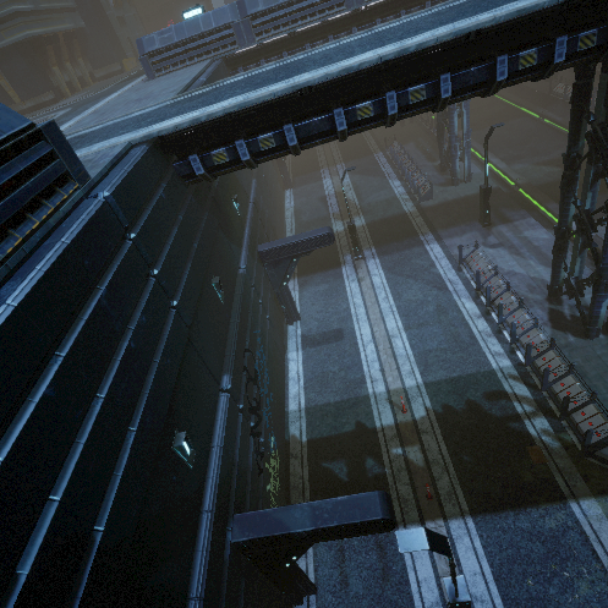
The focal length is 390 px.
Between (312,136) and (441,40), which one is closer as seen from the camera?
(441,40)

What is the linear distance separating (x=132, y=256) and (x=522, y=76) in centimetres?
1036

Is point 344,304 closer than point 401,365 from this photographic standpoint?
No

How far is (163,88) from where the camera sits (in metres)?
16.3

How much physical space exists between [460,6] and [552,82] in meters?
34.6

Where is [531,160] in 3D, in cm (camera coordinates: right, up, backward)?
(1692, 1071, -2910)

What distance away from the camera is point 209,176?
10.9 m

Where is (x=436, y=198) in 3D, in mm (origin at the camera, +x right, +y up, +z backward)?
(9026, 7249, -26736)

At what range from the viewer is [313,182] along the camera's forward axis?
3452 cm

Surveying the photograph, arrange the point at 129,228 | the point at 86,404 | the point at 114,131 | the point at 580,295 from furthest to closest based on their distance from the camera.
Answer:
1. the point at 580,295
2. the point at 114,131
3. the point at 129,228
4. the point at 86,404

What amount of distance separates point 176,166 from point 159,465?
7547 millimetres

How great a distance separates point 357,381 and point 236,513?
8.84 m

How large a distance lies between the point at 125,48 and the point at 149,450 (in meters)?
43.6

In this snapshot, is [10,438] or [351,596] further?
[351,596]

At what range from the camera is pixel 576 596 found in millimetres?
10470

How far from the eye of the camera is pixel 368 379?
17159mm

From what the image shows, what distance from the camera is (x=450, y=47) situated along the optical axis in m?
8.87

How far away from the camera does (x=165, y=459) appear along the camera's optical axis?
7534 mm

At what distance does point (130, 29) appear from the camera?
38470 millimetres

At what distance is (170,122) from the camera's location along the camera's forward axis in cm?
974

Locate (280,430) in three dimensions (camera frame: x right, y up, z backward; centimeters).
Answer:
(-94, -497, -1574)

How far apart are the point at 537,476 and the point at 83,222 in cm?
1436

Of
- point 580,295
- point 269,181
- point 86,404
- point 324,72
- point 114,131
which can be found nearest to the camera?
point 86,404
